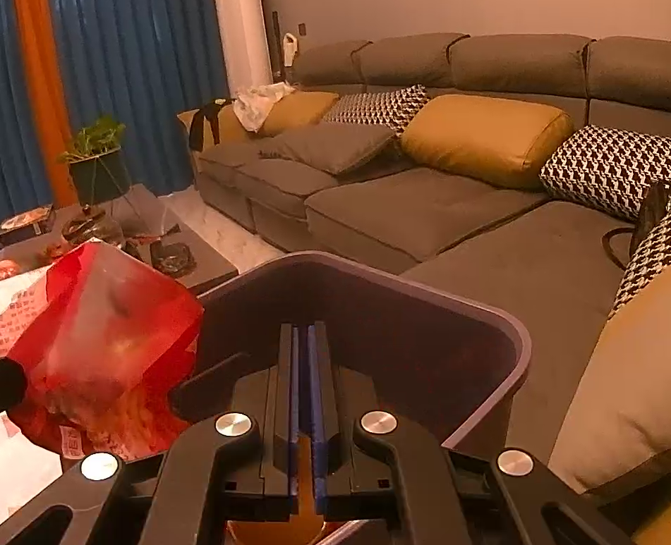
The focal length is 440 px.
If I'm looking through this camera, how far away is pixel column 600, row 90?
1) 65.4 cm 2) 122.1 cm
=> 2) 122.1 cm
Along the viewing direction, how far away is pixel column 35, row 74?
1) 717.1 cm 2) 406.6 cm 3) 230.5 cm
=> 3) 230.5 cm
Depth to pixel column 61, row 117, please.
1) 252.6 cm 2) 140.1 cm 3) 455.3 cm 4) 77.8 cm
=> 1) 252.6 cm
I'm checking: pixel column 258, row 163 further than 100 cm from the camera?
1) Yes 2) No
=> 1) Yes
